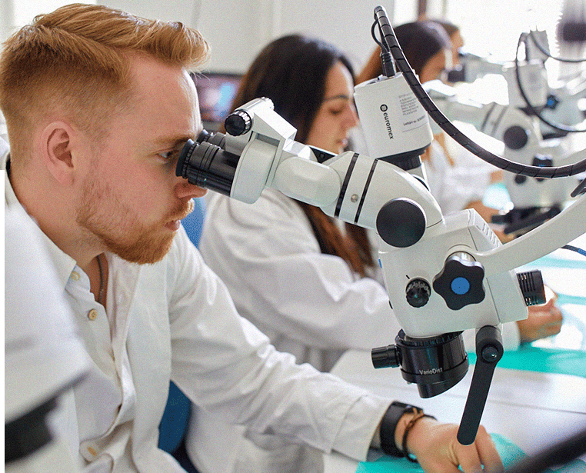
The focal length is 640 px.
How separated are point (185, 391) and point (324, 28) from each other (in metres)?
3.55

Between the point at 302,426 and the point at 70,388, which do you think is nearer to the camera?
the point at 70,388

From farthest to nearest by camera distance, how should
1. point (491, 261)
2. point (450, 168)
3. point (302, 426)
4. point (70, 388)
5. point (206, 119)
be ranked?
point (206, 119) → point (450, 168) → point (302, 426) → point (491, 261) → point (70, 388)

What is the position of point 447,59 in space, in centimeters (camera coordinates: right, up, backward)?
(57, 66, -244)

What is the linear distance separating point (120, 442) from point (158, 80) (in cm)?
58

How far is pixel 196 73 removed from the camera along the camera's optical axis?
1.02m

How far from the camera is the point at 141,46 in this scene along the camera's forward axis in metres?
0.86

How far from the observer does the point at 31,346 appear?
0.36 m

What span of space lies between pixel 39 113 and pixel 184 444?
2.96 feet

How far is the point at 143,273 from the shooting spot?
41.8 inches

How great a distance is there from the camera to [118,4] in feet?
11.8

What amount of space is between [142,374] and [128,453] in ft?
0.44

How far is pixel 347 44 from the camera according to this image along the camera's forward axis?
4.26m

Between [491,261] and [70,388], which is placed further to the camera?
[491,261]

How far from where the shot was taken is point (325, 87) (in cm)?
167

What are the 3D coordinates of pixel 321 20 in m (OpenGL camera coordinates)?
(0.18, 1.43, -4.31)

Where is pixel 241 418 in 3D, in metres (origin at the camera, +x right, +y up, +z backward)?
(-0.09, -0.33, -1.16)

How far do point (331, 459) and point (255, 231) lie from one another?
2.29 ft

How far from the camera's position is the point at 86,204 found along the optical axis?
0.87 meters

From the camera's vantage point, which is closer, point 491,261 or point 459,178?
point 491,261

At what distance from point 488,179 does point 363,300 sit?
1833 millimetres

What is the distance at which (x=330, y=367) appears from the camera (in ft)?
5.21

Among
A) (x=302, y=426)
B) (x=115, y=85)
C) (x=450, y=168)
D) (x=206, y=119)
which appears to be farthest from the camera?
(x=206, y=119)
